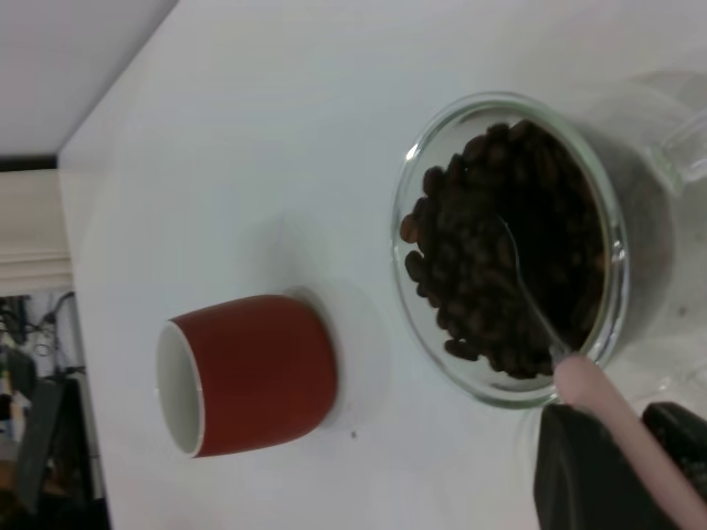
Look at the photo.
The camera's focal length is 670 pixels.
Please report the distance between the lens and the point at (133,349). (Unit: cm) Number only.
77.2
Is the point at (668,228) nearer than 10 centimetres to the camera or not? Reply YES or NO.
NO
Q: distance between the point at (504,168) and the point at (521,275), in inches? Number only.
1.3
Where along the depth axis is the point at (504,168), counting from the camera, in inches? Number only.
8.1
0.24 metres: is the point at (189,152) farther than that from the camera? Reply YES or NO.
YES
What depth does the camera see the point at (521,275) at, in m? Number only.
0.200
